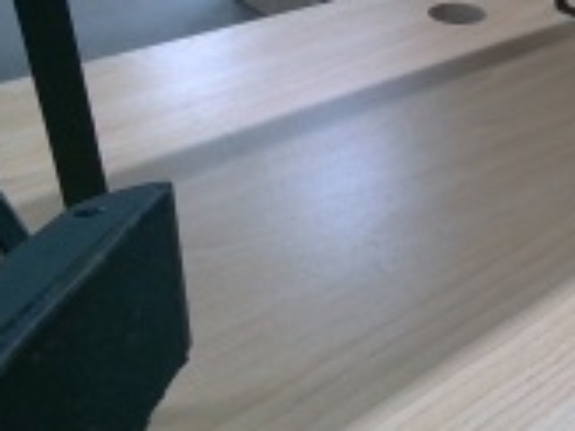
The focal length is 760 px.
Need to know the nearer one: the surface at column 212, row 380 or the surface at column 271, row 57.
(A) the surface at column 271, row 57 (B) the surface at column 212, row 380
B
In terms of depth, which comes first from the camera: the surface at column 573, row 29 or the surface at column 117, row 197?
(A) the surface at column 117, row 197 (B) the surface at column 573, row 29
A
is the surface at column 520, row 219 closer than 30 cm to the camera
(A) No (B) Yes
A
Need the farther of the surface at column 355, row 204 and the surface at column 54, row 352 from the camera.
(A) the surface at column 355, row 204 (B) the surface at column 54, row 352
A
